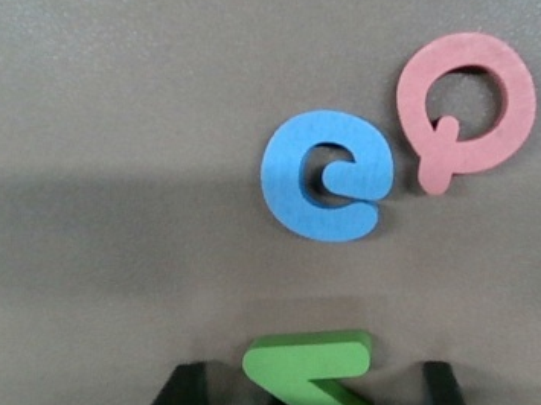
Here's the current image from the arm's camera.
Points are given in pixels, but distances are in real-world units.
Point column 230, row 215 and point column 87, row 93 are 4.8 centimetres apart.
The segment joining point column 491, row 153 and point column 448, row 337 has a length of 4.9 centimetres.
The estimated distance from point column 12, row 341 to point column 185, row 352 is 4.7 centimetres.
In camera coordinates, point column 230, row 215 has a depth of 15.4 centimetres.
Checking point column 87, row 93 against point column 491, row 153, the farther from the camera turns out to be point column 87, row 93.
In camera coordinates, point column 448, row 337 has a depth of 14.8 centimetres.
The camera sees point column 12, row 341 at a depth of 17.0 centimetres.
